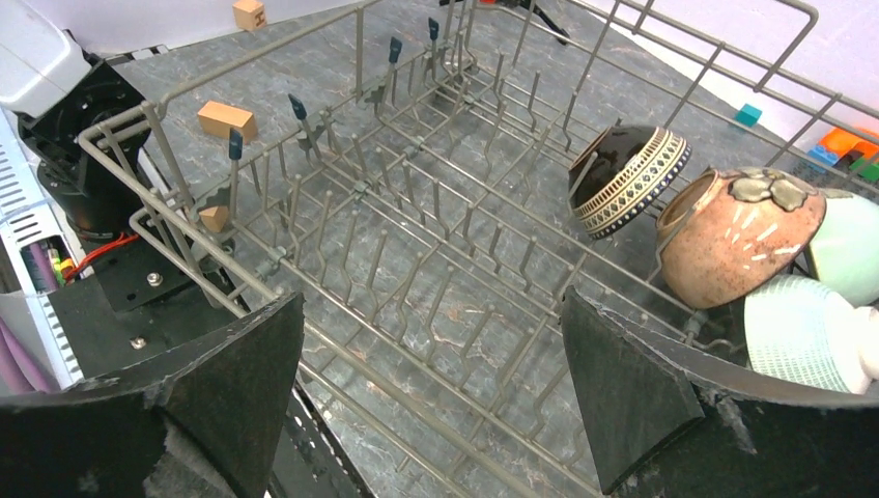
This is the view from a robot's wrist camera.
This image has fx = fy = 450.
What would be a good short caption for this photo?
A robot gripper reaches over a dish rack holding a few pieces of crockery.
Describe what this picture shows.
Two dark gripper fingers hover over a mostly empty wire dish rack with bowls and cups at its right side, on a grey marbled surface with a few small blocks around it.
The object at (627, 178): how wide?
Looks like 0.098m.
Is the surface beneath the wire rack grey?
Yes, it's grey.
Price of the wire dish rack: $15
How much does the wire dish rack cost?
$15
